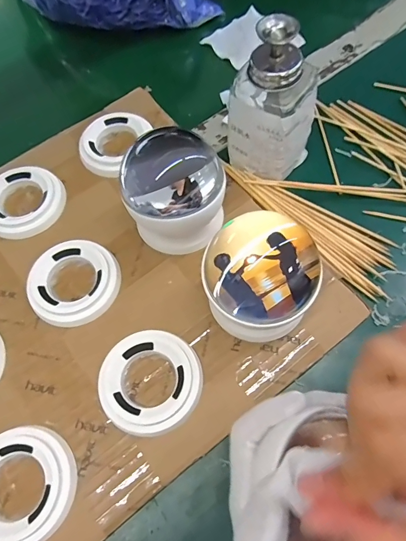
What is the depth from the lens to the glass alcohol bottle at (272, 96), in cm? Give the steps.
Edge pixels: (290, 16), (257, 176)
Physical size across the line of sight ≈ 12.9 cm
Size in the image = sqrt((290 - 257)^2 + (176 - 16)^2) = 163 px
Focal length ≈ 370 px
Depth = focal length * physical size / size in the image = 370 * 12.9 / 163 = 29.3 cm
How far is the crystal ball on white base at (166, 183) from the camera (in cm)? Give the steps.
Edge pixels: (173, 126), (172, 255)
Physical size across the line of sight ≈ 9.8 cm
Size in the image = sqrt((173 - 172)^2 + (255 - 126)^2) = 129 px
Depth = focal length * physical size / size in the image = 370 * 9.8 / 129 = 28.1 cm
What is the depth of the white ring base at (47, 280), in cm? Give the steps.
Edge pixels: (26, 282), (121, 282)
Physical size across the line of sight ≈ 7.5 cm
Size in the image = 121 - 26 = 95 px
Depth = focal length * physical size / size in the image = 370 * 7.5 / 95 = 29.2 cm
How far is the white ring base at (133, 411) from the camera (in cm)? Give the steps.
Edge pixels: (151, 329), (151, 436)
Physical size across the line of sight ≈ 7.5 cm
Size in the image = 436 - 329 = 107 px
Depth = focal length * physical size / size in the image = 370 * 7.5 / 107 = 25.9 cm
